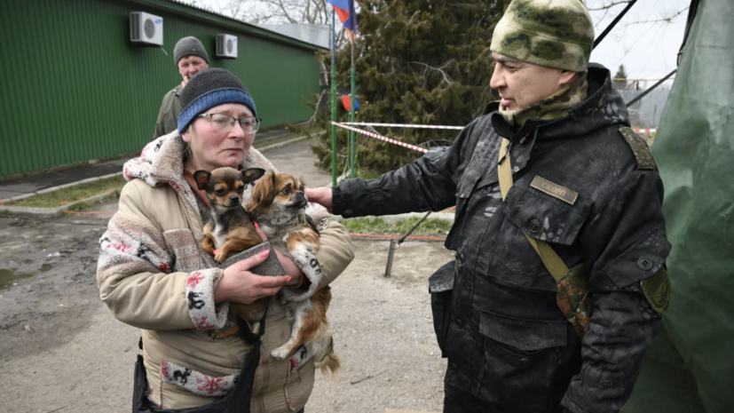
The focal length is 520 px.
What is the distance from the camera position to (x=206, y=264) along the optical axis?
208cm

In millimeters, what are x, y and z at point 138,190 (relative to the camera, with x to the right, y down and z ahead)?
(-887, -62, 2016)

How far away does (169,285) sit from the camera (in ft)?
6.18

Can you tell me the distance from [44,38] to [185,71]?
7155 millimetres

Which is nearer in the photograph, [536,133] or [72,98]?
[536,133]

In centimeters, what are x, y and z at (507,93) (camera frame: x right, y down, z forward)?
(55, -44, 203)

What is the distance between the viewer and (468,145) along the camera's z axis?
2453 mm

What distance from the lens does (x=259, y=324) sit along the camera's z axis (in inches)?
82.3

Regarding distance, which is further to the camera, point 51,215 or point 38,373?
point 51,215

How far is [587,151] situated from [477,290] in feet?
2.18

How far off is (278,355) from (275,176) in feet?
2.46

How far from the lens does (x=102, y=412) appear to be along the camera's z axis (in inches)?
148

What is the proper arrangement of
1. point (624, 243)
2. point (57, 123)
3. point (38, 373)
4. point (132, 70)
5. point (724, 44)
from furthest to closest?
point (132, 70) > point (57, 123) > point (38, 373) > point (724, 44) > point (624, 243)

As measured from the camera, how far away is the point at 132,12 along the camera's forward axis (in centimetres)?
1342

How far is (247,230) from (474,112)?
9.22 metres

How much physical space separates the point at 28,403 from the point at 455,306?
347 centimetres

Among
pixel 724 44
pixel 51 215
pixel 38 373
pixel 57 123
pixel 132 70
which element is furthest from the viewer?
pixel 132 70

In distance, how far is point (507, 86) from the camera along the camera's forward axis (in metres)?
2.01

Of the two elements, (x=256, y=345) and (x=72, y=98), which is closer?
(x=256, y=345)

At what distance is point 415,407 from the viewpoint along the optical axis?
12.8 ft

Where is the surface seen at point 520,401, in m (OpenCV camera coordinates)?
(0.60, 0.77, 2.04)

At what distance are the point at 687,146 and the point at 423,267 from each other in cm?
412

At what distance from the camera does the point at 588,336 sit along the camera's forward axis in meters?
1.82
